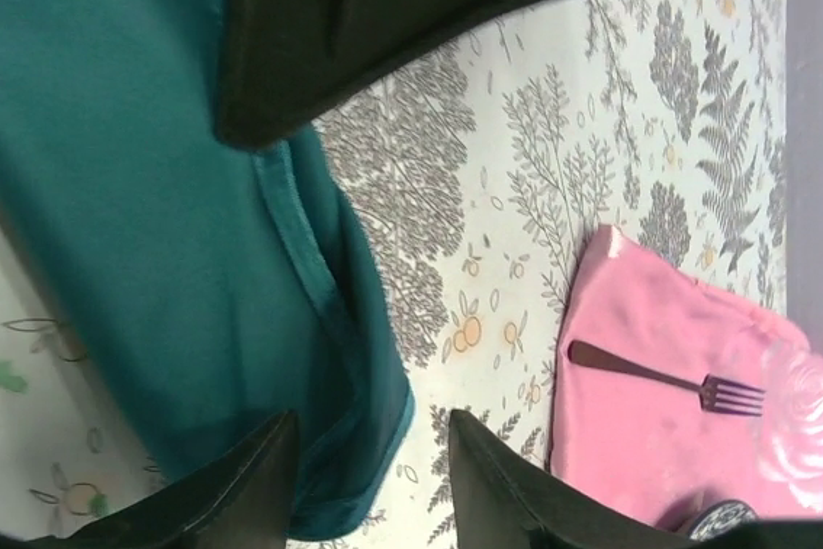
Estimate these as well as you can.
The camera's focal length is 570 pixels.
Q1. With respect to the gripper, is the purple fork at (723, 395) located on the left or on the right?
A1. right

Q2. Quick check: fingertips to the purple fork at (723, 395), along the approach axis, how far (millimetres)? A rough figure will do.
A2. 140

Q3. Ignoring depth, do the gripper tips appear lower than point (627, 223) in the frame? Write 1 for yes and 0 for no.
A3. 1

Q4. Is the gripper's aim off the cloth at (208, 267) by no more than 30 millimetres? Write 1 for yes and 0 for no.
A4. 0

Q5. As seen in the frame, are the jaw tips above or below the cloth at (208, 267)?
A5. below

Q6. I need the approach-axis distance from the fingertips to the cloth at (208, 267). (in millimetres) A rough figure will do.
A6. 28

